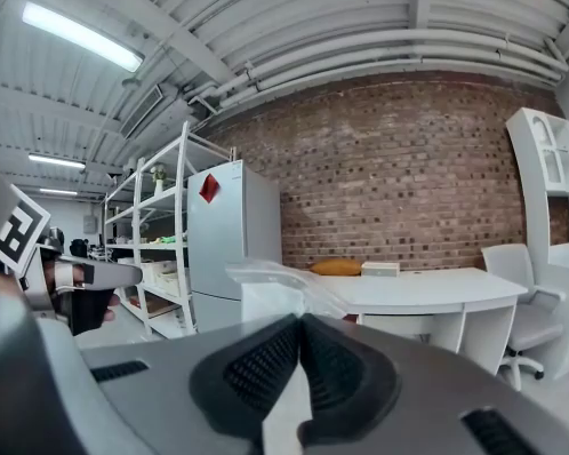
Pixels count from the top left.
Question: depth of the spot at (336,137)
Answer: The depth is 1385 millimeters.

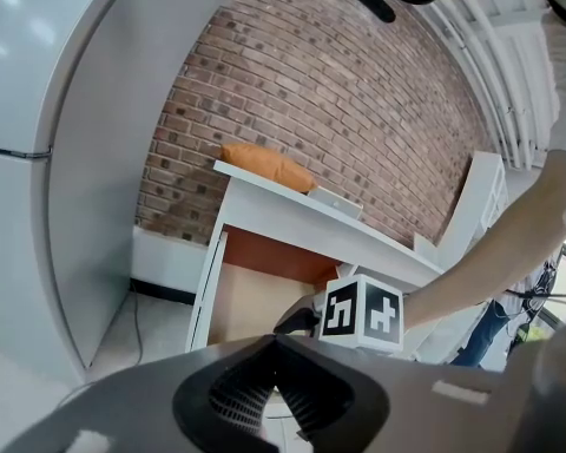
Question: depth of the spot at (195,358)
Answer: The depth is 66 millimeters.

